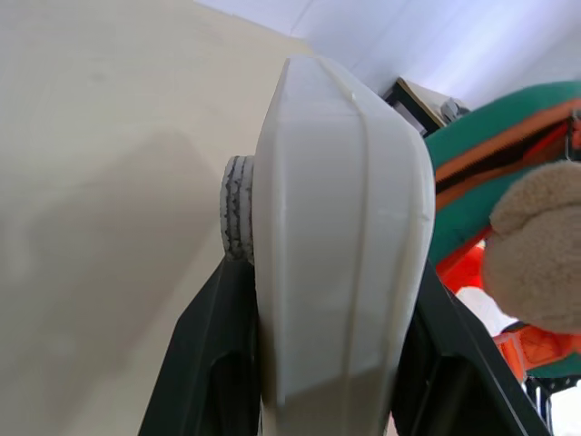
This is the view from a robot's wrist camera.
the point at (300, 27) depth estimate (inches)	26
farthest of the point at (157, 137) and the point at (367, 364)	point at (157, 137)
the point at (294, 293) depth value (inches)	2
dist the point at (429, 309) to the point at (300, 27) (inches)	28
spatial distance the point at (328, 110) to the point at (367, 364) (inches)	2
